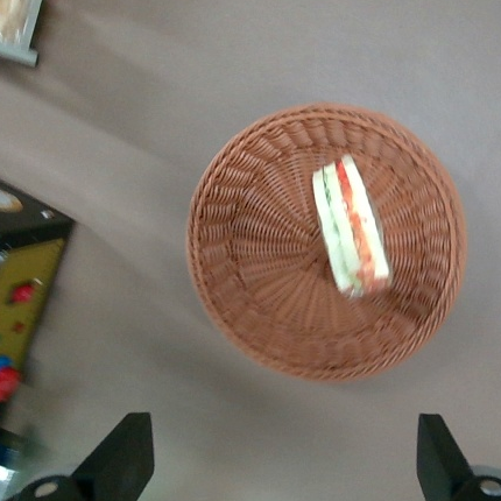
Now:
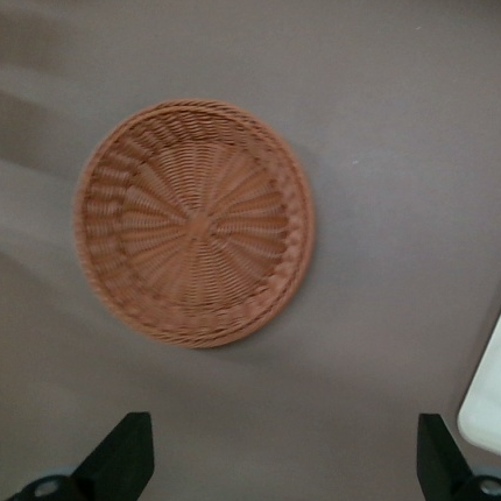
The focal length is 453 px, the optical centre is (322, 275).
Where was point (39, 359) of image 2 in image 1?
[129, 351]
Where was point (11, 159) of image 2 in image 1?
[115, 131]
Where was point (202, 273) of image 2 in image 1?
[318, 296]
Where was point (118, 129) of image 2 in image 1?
[253, 129]
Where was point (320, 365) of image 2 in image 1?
[426, 406]
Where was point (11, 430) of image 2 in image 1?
[95, 414]
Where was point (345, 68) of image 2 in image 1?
out of view
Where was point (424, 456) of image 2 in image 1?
on the gripper
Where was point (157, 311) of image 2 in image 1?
[266, 332]
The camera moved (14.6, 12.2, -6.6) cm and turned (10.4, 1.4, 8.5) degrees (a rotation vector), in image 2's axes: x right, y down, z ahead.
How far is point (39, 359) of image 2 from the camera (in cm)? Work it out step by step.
In image 1: (129, 351)
Lens distortion: small
Corrected for the turn = (129, 351) rotated by (-10.4, -1.4, -8.5) degrees = (125, 471)
Shift in y = 471 - 359 = 112 px
Pixels from centre = 471 - 275 = 196 px
Depth = (focal length * move down - pixels from centre * move ahead) / shift = (453 * 12.2 - 196 * (-6.6)) / 112 = (5526.6 - (-1293.6)) / 112 = 6820.2 / 112 = 60.9 cm
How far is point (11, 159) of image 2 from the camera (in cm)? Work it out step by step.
In image 1: (115, 131)
Lens distortion: small
Corrected for the turn = (115, 131) rotated by (-10.4, -1.4, -8.5) degrees = (96, 248)
Shift in y = 248 - 159 = 89 px
Pixels from centre = 248 - 275 = -27 px
Depth = (focal length * move down - pixels from centre * move ahead) / shift = (453 * 12.2 - (-27) * (-6.6)) / 89 = (5526.6 - 178.2) / 89 = 5348.4 / 89 = 60.1 cm
